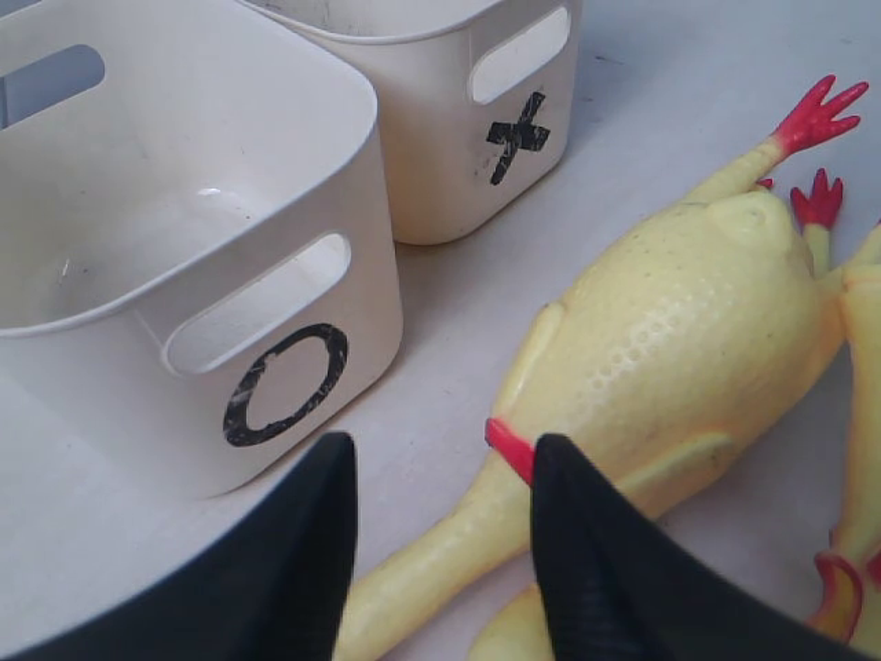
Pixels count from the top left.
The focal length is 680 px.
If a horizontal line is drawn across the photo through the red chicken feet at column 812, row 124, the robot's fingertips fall below it.
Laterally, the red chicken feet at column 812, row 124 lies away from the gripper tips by 16.1 cm to the right.
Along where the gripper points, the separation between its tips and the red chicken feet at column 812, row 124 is 20.5 cm.
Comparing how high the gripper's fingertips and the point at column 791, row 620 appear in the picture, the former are higher.
